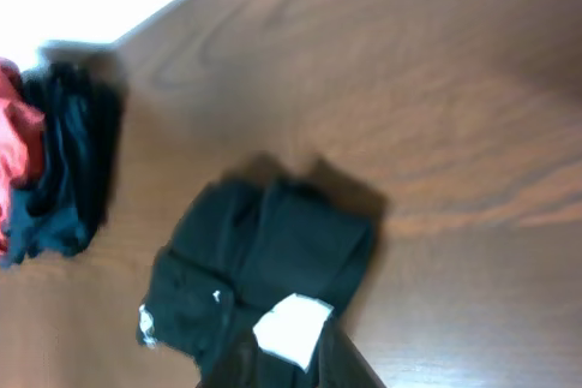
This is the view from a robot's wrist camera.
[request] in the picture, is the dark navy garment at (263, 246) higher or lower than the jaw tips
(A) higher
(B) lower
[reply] A
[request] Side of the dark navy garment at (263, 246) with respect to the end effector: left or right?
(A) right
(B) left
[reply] B
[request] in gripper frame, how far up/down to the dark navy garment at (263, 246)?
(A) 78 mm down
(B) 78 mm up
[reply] A
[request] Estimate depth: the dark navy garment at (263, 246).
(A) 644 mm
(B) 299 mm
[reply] B
